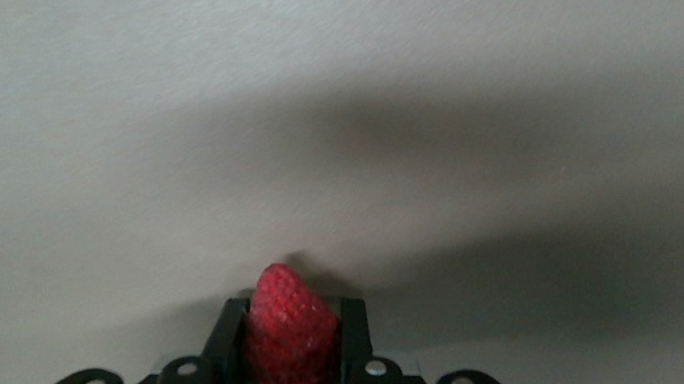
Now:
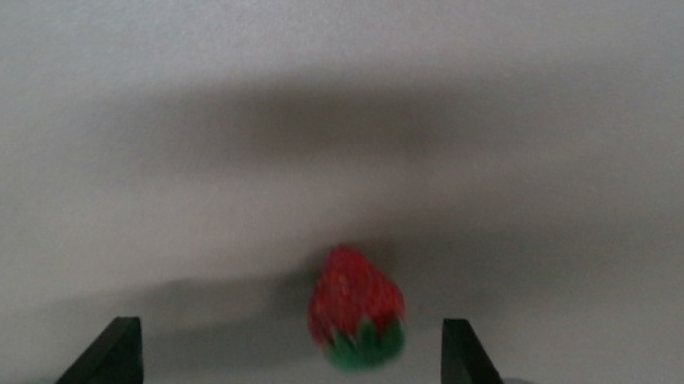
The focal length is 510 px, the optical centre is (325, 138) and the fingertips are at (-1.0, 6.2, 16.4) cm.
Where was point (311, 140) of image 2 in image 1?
[370, 153]
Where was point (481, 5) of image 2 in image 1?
out of view
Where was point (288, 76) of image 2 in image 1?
[339, 84]
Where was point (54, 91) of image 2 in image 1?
[101, 119]
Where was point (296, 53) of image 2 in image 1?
[345, 57]
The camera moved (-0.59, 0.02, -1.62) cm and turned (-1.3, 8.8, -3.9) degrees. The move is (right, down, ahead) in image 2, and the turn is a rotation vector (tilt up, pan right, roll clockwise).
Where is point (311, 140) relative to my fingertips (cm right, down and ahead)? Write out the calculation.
Same point in image 1: (370, 153)
Lens distortion: small
Corrected for the turn = (370, 153) rotated by (1.3, -8.8, 3.9) degrees = (291, 142)
Shift in x = 291 - 311 = -20 px
Pixels from centre = 291 - 325 = -34 px
Depth = (focal length * move right - pixels from centre * move ahead) / shift = (510 * (-0.59) - (-34) * (-1.62)) / (-20) = (-300.9 - 55.08) / (-20) = -355.98 / (-20) = 17.8 cm
Right of the camera = (x - centre x) * depth / focal length = (311 - 325) * 17.8 / 510 = -0.5 cm
Down from the camera = (y - centre y) * depth / focal length = (140 - 138) * 17.8 / 510 = 0.1 cm
From the fingertips = (right, down, depth) - fingertips = (-0.5, 0.1, 17.8) - (-1.0, 6.2, 16.4) = (0.5, -6.1, 1.4) cm
Would closing now pinch that exact spot? no
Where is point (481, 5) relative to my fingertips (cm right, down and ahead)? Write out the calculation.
Same point in image 1: out of view, so can't triangulate
Depth: about 16.6 cm
Right of the camera = (x - centre x) * depth / focal length = (481 - 325) * 16.6 / 510 = 5.1 cm
Down from the camera = (y - centre y) * depth / focal length = (5 - 138) * 16.6 / 510 = -4.3 cm
From the fingertips = (right, down, depth) - fingertips = (5.1, -4.3, 16.6) - (-1.0, 6.2, 16.4) = (6.1, -10.5, 0.2) cm
Would closing now pinch that exact spot? no
